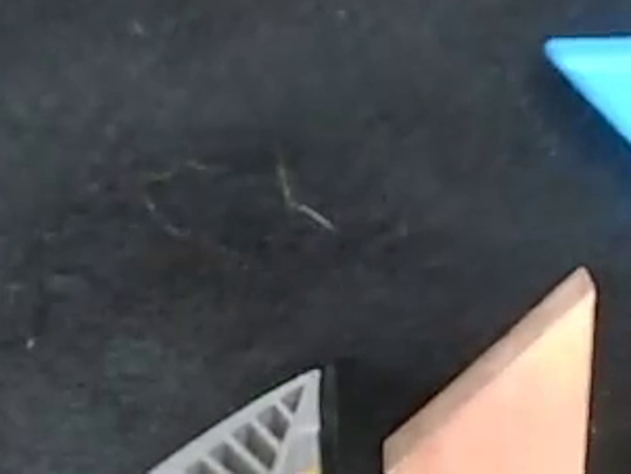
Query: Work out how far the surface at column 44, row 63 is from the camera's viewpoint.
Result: 11 centimeters
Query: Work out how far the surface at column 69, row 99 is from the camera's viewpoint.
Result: 12 centimeters
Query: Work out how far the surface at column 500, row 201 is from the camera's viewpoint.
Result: 12 centimeters
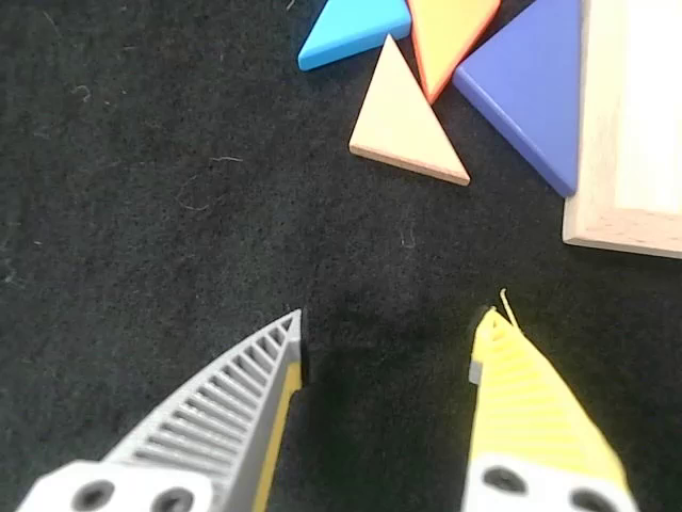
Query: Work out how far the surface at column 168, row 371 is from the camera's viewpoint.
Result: 14 centimeters
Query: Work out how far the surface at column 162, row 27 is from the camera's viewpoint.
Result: 15 centimeters
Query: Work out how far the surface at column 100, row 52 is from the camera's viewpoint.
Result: 15 centimeters
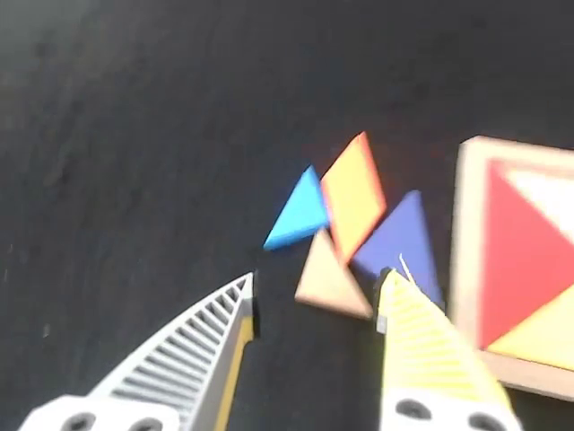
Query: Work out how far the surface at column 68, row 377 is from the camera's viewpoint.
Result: 19 centimeters
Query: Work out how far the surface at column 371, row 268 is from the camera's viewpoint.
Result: 19 centimeters
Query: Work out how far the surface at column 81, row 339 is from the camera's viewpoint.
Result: 19 centimeters
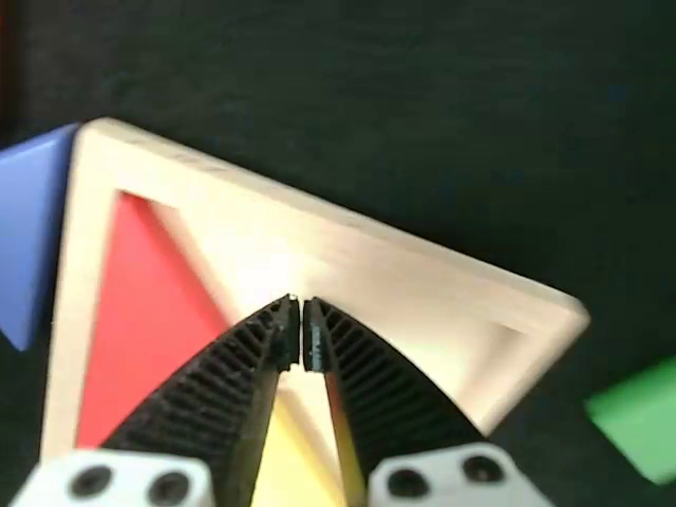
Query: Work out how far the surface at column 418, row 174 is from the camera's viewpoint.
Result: 12 centimeters
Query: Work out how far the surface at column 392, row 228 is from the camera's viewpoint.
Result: 12 centimeters
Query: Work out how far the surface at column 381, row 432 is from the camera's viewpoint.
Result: 8 centimeters
